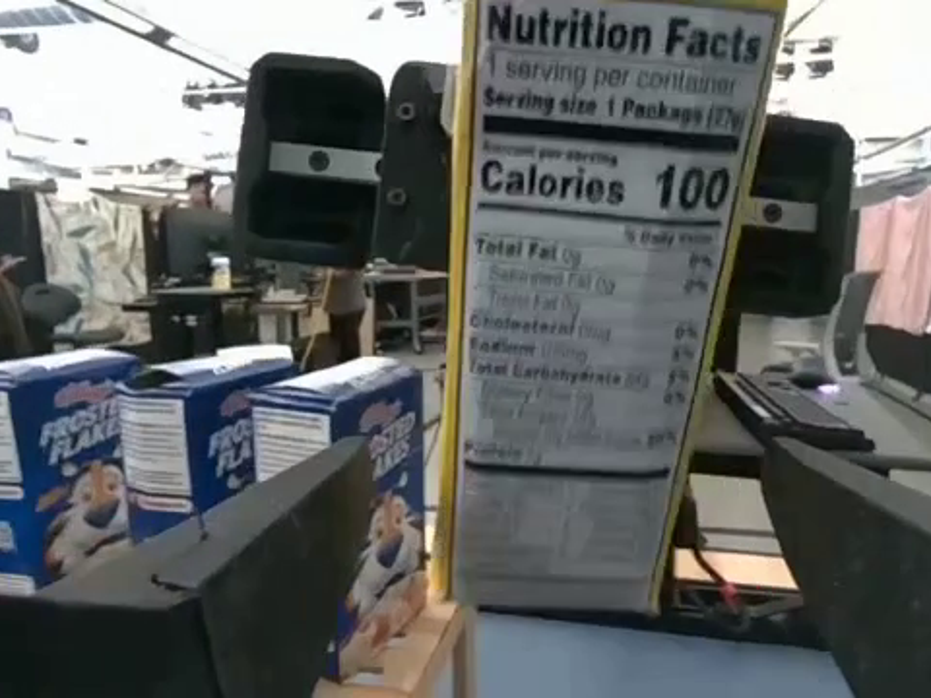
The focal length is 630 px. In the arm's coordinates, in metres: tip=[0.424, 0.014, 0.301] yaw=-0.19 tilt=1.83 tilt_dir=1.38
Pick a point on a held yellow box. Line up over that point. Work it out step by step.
Held yellow box: at (604, 291)
Where the gripper would land: (569, 546)
Gap right in the image ≈ 0.001 m
Gap up in the image ≈ -0.018 m (as if seen from straight overhead; perspective puts the point's pixel above the landing spot)
Image right, in the arm's axes = (cos(yaw), sin(yaw)) = (cos(-0.19), sin(-0.19)) = (0.982, -0.189)
Image up, in the arm's axes = (-sin(yaw), cos(yaw)) = (0.189, 0.982)
Move = gap right × image right + gap up × image up = 0.001 × (0.982, -0.189) + (-0.018) × (0.189, 0.982) = (-0.002, -0.018) m
Target = tip + move = (0.424, 0.014) + (-0.002, -0.018) = (0.422, -0.004) m
Length of the move = √((-0.002)² + (-0.018)²) = 0.018 m
Lined up before the move (within 0.02 m)? 0.018 < 0.02, so yes
